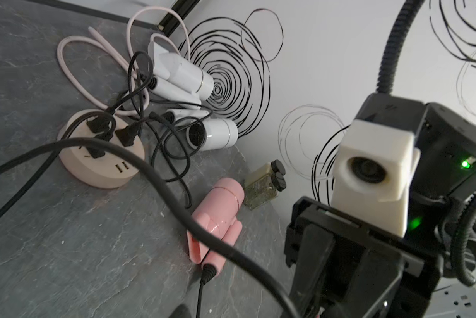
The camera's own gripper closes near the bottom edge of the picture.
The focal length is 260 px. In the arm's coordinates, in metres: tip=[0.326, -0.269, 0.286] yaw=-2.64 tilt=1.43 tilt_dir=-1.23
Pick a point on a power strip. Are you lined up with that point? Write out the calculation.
Power strip: pixel (106, 171)
Going straight down, the gripper lands: below the picture
Error right in the picture ≈ -0.041 m
Error up in the picture ≈ 0.228 m
Picture right, in the arm's axes = (cos(yaw), sin(yaw)) = (cos(-2.64), sin(-2.64)) = (-0.877, -0.481)
Picture up, in the arm's axes = (-sin(yaw), cos(yaw)) = (0.481, -0.877)
Move = error right * picture right + error up * picture up = -0.041 * (-0.877, -0.481) + 0.228 * (0.481, -0.877) = (0.146, -0.180) m
Goal = tip + move = (0.326, -0.269) + (0.146, -0.180) = (0.472, -0.449) m
Distance to move = sqrt(0.146^2 + (-0.180)^2) = 0.232 m
Lined up (within 0.02 m)? 0.232 >= 0.02, so no
